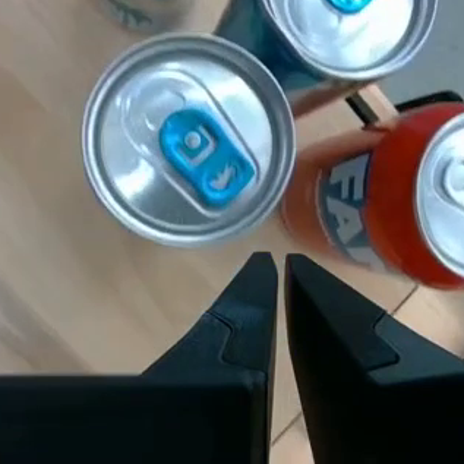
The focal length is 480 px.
Question: From the viewpoint of someone standing in front of the camera but facing toward the lens, on which side, left or right, does the orange can located at <420, 198> sit relative to the blue-tab can located at <186, 132>? Answer in JSON.
Answer: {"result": "left"}

Question: If the orange can located at <420, 198> slid into the blue-tab can located at <186, 132>, which way would the blue-tab can located at <186, 132> get knocked from the camera's view, right or left? Answer in JSON.
Answer: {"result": "left"}

